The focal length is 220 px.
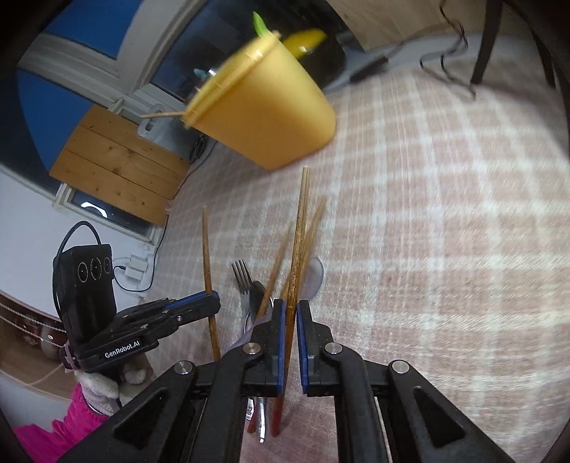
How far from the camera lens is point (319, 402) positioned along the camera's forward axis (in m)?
0.14

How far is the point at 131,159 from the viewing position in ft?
1.67

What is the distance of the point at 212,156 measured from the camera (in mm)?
511

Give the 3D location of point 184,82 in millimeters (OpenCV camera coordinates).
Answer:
(-342, -547, 513)

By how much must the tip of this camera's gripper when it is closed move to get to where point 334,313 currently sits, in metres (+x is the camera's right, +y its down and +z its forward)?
(0.037, 0.016, 0.038)

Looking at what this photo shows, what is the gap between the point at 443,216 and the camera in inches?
5.17

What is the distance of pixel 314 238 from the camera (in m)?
0.21

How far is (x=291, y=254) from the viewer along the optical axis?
219mm

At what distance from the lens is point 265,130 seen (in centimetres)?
21.4

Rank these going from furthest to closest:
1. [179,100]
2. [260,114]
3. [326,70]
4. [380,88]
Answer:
[179,100] → [326,70] → [380,88] → [260,114]

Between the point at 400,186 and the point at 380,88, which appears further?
the point at 380,88

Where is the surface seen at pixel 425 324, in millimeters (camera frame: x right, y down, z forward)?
(92, 51, 118)

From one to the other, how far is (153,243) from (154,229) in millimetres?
46

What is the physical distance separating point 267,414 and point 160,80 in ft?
2.94

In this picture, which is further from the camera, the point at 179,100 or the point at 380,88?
the point at 179,100

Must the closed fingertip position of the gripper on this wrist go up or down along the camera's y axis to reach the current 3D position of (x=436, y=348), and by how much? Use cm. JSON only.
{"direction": "down", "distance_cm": 2.9}

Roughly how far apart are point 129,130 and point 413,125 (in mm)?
751

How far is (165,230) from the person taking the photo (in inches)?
22.32

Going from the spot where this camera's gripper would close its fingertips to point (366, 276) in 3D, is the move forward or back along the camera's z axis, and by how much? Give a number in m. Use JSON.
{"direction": "forward", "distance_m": 0.031}

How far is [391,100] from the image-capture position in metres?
0.19

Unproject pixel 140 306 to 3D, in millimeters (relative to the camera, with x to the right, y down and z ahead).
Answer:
(-168, 67, 203)

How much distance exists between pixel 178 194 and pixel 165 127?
0.26 m

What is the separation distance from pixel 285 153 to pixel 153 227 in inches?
22.40

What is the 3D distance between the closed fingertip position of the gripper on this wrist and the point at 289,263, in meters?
0.09

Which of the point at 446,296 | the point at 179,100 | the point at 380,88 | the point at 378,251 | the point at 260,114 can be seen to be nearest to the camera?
the point at 446,296

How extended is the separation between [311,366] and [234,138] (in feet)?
0.79
